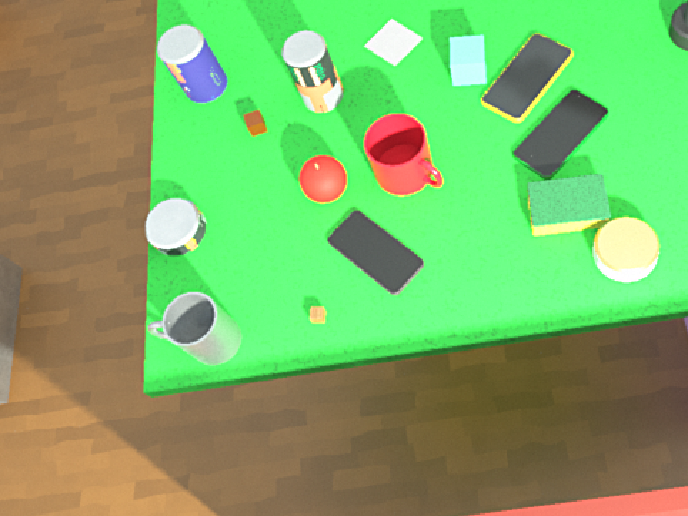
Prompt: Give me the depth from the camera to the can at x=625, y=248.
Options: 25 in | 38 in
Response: 38 in

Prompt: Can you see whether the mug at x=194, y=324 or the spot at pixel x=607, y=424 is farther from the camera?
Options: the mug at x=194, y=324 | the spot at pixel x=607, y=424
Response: the spot at pixel x=607, y=424

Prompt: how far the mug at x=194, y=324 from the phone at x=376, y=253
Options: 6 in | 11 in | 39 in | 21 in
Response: 11 in

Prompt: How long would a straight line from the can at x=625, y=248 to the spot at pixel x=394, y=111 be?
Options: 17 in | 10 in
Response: 17 in

